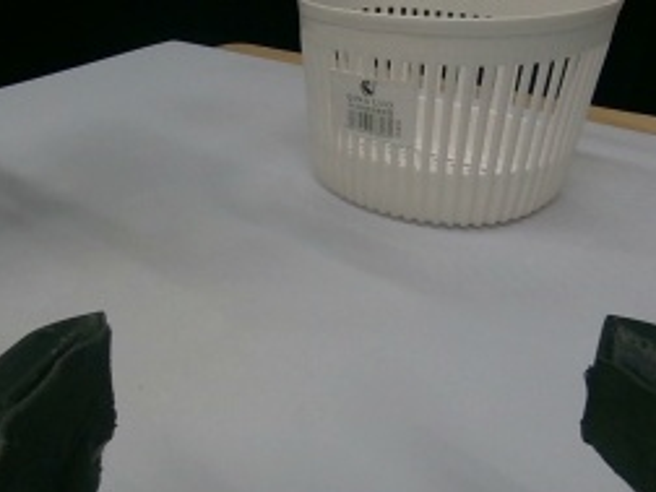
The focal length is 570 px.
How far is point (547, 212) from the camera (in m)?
0.305
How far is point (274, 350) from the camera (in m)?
0.228
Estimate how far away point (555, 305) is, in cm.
24.1
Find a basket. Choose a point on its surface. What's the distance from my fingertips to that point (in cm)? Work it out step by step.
Where the fingertips would meet: pixel (335, 344), depth ≈ 11.2 cm
Basket: pixel (451, 82), depth ≈ 24.5 cm
Ahead = object depth − fingertip depth = 24.5 − 11.2 = 13.3 cm
Right of the fingertips ≈ 6.1 cm
Down from the fingertips ≈ -10.6 cm
Straight-line distance = √(ahead² + right² + down²) = √(13.3² + 6.1² + (-10.6)²) = 18.1 cm
